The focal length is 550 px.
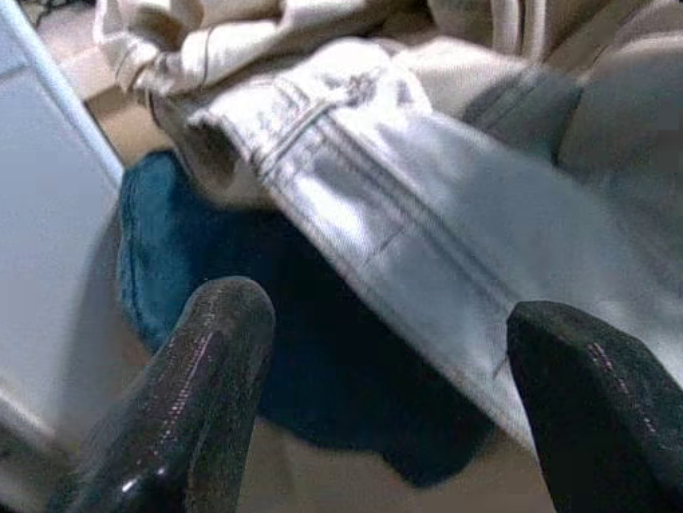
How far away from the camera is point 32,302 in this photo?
315mm

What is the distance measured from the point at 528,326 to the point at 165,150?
28.7 centimetres

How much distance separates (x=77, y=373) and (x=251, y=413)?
0.314 metres

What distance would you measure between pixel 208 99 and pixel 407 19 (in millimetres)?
138

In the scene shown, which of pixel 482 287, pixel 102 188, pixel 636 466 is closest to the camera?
pixel 636 466

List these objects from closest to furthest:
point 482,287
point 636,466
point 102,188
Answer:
point 636,466
point 482,287
point 102,188

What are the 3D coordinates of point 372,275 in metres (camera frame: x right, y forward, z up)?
(0.011, 0.182, -0.006)

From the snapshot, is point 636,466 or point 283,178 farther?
point 283,178

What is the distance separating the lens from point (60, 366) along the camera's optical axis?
345 millimetres

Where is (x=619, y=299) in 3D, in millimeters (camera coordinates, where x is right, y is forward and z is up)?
(92, 179, -14)

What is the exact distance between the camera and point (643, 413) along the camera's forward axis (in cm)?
6.5

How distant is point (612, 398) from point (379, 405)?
0.581 feet

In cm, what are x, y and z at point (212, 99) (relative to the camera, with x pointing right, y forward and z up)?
(-7.5, 31.8, 9.1)

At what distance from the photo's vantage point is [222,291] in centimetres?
9.2

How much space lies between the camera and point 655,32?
0.691ft

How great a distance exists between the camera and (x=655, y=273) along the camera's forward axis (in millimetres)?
183

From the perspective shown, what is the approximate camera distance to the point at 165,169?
317mm

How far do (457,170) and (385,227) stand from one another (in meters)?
0.032

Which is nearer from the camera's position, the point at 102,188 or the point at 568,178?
the point at 568,178

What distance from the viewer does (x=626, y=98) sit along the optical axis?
0.657ft

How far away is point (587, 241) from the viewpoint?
185 millimetres

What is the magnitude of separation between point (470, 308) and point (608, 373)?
0.108m

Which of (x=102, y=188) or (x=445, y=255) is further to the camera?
(x=102, y=188)
